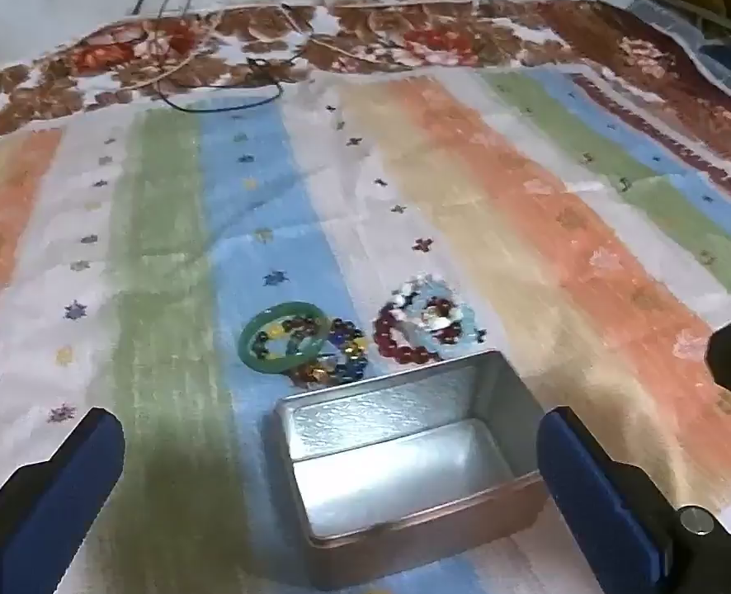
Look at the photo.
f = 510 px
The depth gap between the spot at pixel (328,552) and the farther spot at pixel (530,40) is 75.8 centimetres.
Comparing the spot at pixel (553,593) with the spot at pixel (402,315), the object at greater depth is the spot at pixel (402,315).
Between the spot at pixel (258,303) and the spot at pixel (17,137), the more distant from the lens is the spot at pixel (17,137).
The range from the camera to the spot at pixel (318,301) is 43.1 centimetres.
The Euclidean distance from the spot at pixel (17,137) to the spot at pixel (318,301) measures 63.8 centimetres.
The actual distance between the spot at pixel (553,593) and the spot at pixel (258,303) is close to 31.9 centimetres.
